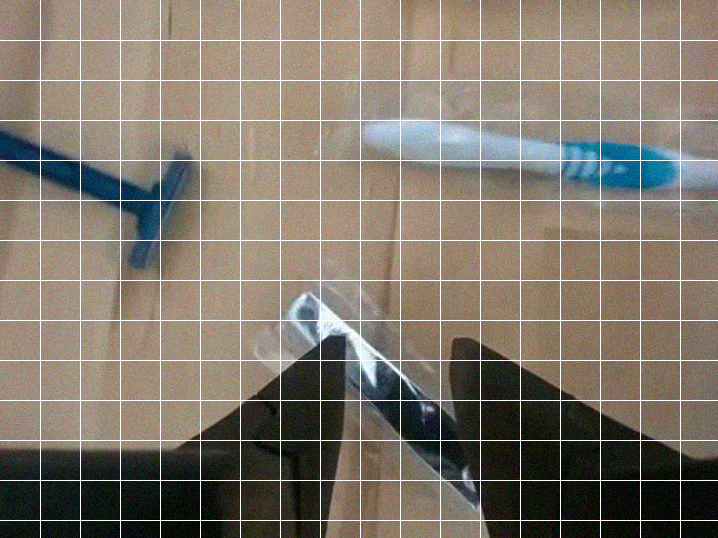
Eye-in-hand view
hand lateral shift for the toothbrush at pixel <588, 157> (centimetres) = right: 5.9
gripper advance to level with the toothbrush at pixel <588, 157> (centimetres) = 5.5
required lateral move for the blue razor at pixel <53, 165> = left
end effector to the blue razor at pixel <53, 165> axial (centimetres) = 6.1
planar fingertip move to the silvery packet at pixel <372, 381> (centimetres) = left: 0.7, down: 2.9
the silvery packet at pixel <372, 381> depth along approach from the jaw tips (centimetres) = 3.3
